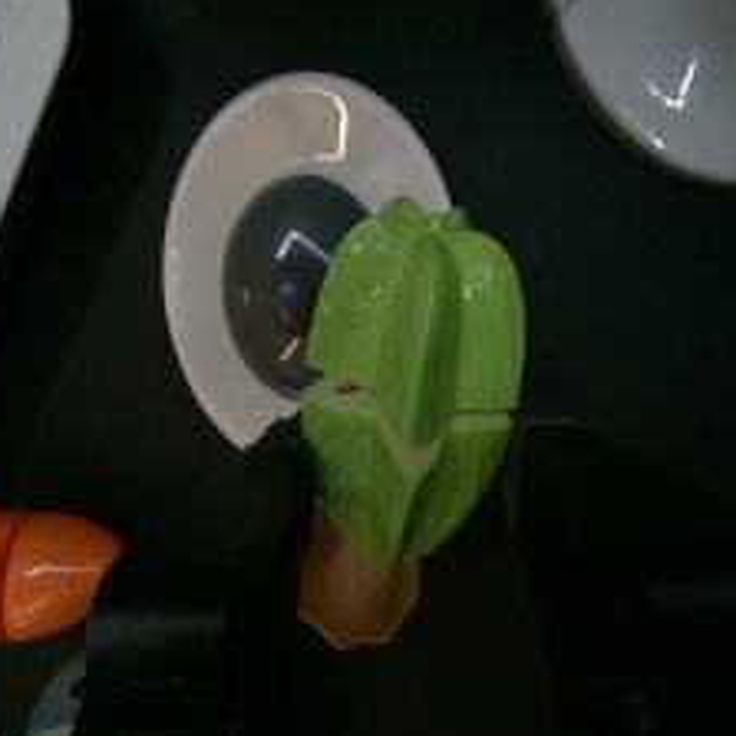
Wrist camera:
> Could you estimate how far point column 199, row 34 is from the camera (centimeters)? Answer in JSON.
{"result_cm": 16.8}
> From where this photo was taken, how far away is point column 140, row 133 (centimeters)? Answer in JSON.
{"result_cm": 17.4}
> What distance separates point column 140, row 133 from point column 156, row 698 (centimeters)? Answer in JSON.
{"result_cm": 14.7}
> Looking at this photo, is point column 196, row 315 farther from the camera than point column 272, row 476? Answer in JSON.
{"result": true}
> What is the distance between the camera and point column 404, row 84 (centimeters)? Answer in JSON.
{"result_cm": 16.5}
> Point column 156, row 698 — depth (centimeters)? Answer in JSON.
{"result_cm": 7.1}
> What is the Euclidean distance between point column 199, row 34 and point column 272, row 476 (centimeters)? Answer in JSON.
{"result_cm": 12.4}
> Guess how far point column 407, row 651 is from the lens. Answer in centimeters. Answer in JSON.
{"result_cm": 19.4}
